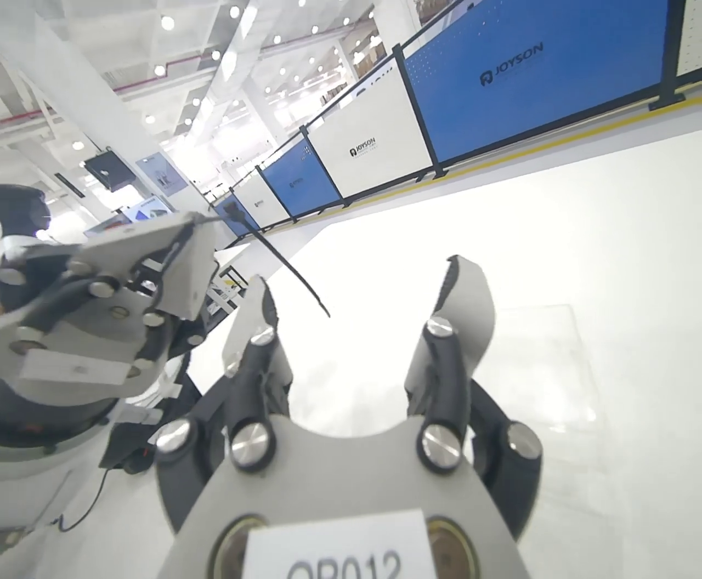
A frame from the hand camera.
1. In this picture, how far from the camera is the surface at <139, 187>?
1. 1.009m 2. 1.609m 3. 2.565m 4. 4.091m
4. 4.091m
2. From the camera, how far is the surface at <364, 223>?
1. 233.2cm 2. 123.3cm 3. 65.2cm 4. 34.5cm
3. 65.2cm
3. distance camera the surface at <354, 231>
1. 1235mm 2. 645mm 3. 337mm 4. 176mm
2. 645mm
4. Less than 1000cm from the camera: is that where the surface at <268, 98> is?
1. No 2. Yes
2. Yes
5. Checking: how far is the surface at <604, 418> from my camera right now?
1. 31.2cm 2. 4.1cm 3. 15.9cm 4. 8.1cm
3. 15.9cm
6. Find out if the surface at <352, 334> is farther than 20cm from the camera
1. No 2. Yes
2. Yes
